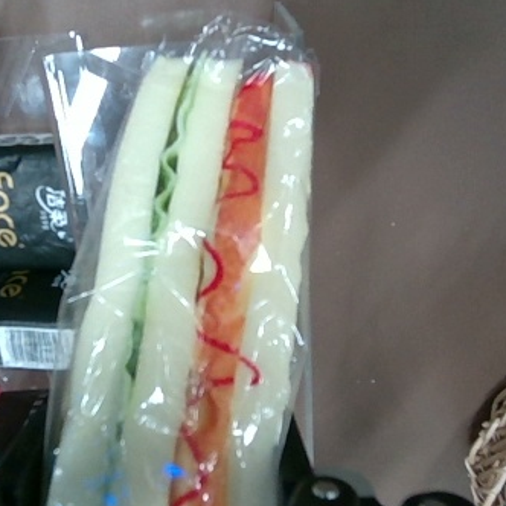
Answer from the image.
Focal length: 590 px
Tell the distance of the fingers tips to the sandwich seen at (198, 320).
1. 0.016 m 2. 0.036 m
2
